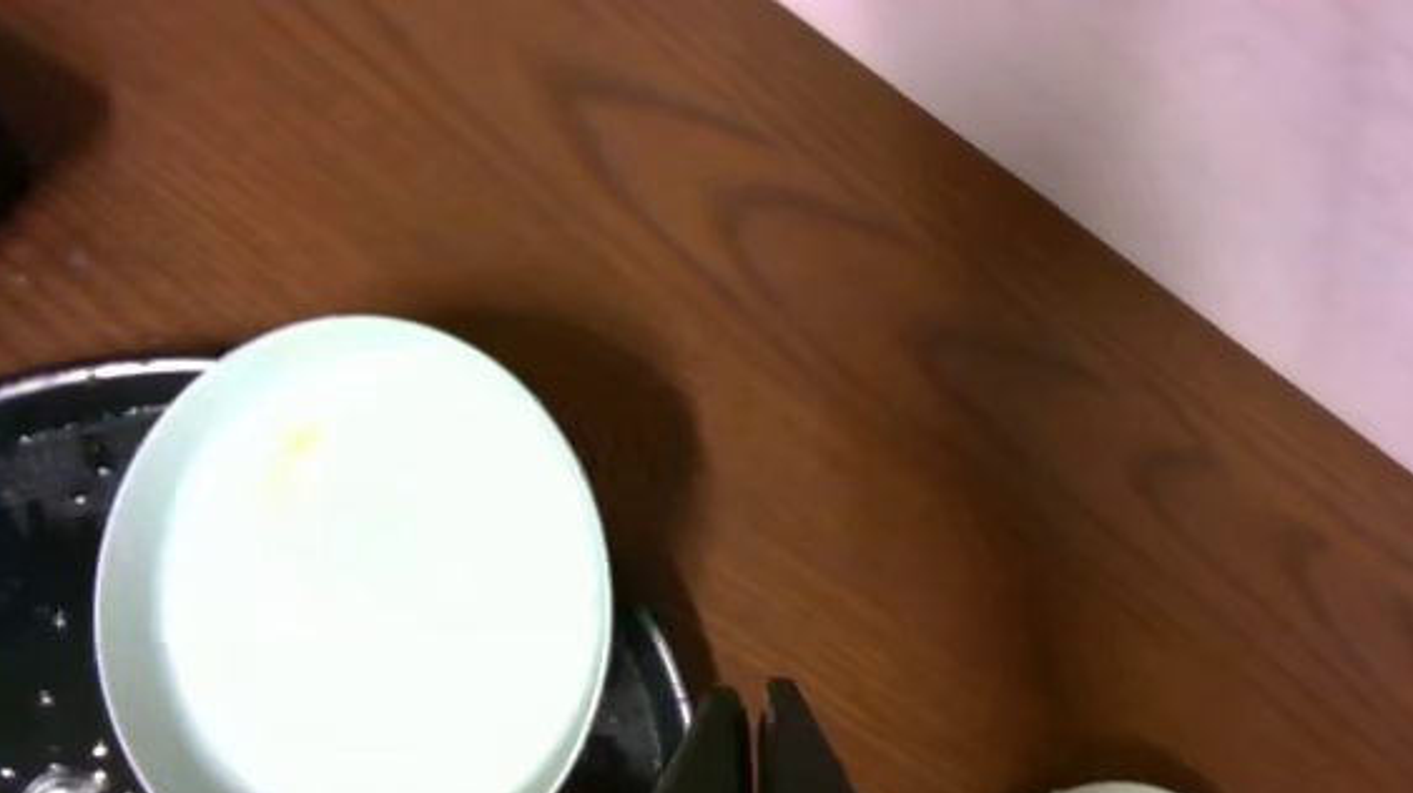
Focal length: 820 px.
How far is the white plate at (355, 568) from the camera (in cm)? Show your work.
Actual span ≈ 17.2 cm
Opposite edges: (96, 607), (608, 607)
Apparent span = 608 - 96 = 512 px
Depth = focal length · actual span / apparent span = 820 · 17.2 / 512 = 27.5 cm
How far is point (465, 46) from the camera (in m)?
0.352
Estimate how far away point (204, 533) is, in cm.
29.2
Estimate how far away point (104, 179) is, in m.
0.312
